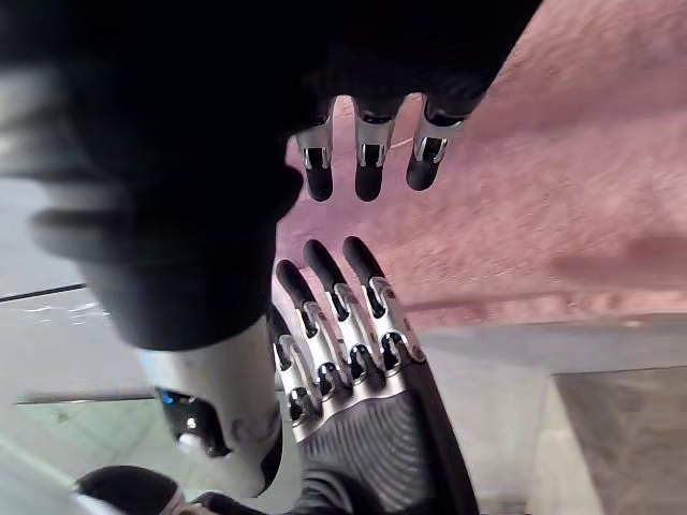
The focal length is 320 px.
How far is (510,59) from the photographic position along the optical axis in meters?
0.202

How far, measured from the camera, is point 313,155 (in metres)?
0.166

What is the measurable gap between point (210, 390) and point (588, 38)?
0.886 feet

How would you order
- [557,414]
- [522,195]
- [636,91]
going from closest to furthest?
[636,91] → [522,195] → [557,414]

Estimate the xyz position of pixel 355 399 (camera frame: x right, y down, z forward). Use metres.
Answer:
(0.011, 0.065, 0.162)

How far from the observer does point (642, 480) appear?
11.67 inches

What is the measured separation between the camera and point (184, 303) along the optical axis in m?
0.053

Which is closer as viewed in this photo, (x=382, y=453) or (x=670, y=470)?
(x=382, y=453)

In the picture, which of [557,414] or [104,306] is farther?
[557,414]

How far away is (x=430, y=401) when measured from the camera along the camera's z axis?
14.5 cm

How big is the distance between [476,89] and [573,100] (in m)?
0.204

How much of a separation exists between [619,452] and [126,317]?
45.8 cm

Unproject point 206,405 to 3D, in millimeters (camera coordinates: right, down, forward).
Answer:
(-27, 29, 68)

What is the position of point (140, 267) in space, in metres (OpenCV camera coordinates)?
(-0.028, 0.000, 0.047)

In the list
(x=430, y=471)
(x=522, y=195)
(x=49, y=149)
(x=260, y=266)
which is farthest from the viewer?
(x=522, y=195)

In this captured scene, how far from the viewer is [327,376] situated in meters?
0.175

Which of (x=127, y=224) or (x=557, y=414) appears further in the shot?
(x=557, y=414)

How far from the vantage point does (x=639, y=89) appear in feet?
0.638

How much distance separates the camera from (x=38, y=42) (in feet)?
0.098

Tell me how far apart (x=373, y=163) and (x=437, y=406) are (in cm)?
12.6

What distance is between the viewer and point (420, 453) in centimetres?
13.6
